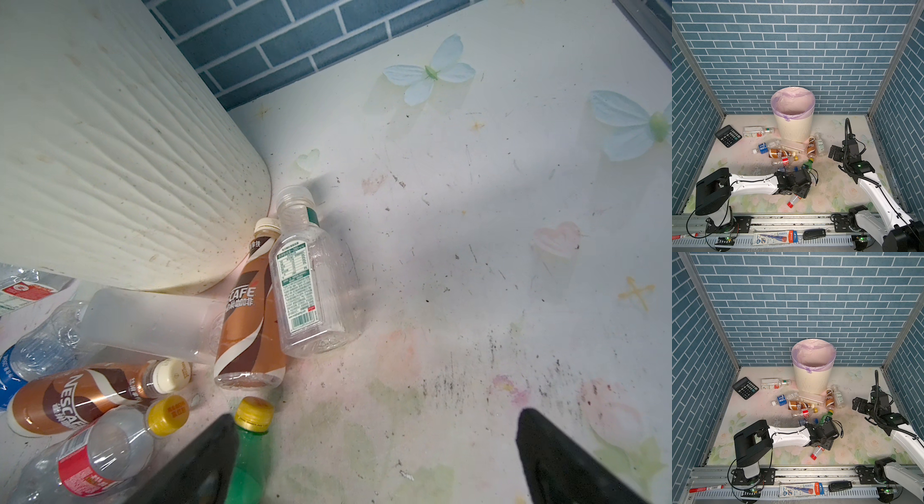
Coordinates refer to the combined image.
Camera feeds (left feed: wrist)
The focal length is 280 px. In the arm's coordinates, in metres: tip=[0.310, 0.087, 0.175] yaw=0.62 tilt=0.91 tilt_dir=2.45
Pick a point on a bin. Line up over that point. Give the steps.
Bin: at (94, 152)
Spot straight below the gripper: (432, 406)
Error right in the image ≈ -0.191 m
Error up in the image ≈ 0.150 m
Image right, in the arm's axes = (cos(yaw), sin(yaw)) = (cos(0.62), sin(0.62)) = (0.814, 0.581)
Image up, in the arm's axes = (-sin(yaw), cos(yaw)) = (-0.581, 0.814)
Move = error right × image right + error up × image up = -0.191 × (0.814, 0.581) + 0.150 × (-0.581, 0.814) = (-0.243, 0.011) m
Target = tip + move = (0.310, 0.087) + (-0.243, 0.011) = (0.067, 0.098) m
Distance to move = √((-0.243)² + 0.011²) = 0.243 m
Lined up to begin with (within 0.02 m)? 0.243 ≥ 0.02, so no
